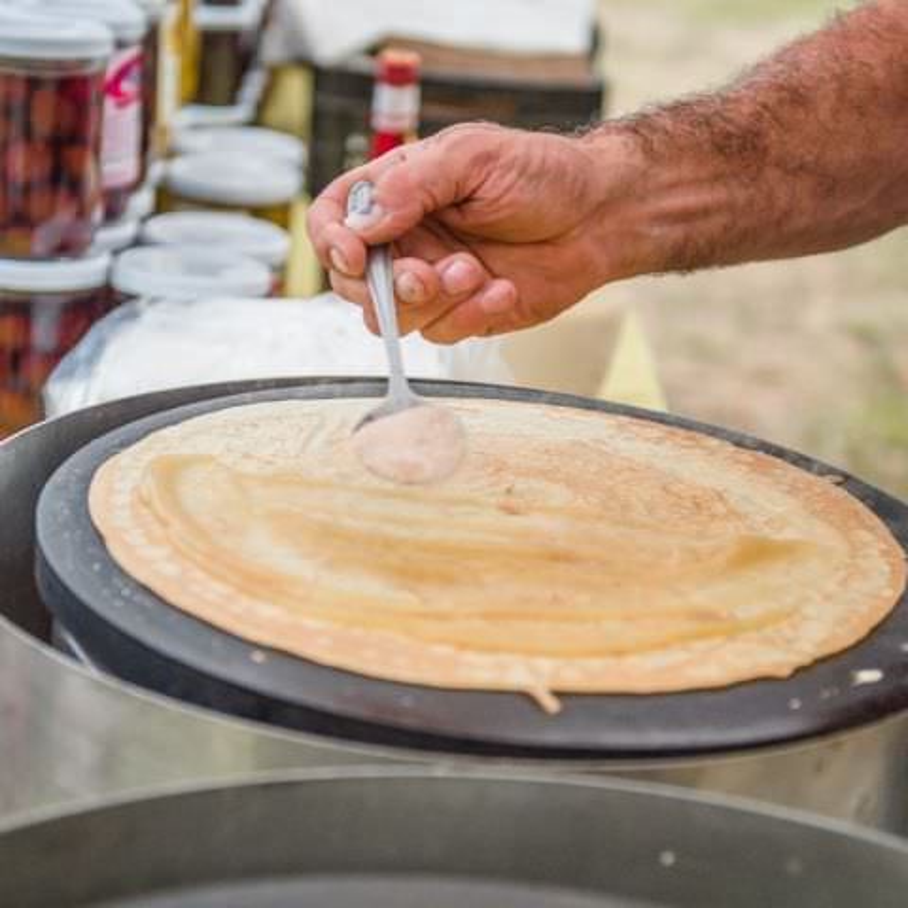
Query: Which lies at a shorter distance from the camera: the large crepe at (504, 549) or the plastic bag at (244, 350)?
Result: The large crepe.
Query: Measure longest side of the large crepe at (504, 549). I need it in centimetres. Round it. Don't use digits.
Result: Thirty-two centimetres.
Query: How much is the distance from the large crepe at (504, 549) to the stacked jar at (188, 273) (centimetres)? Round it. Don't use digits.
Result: Sixty-eight centimetres.
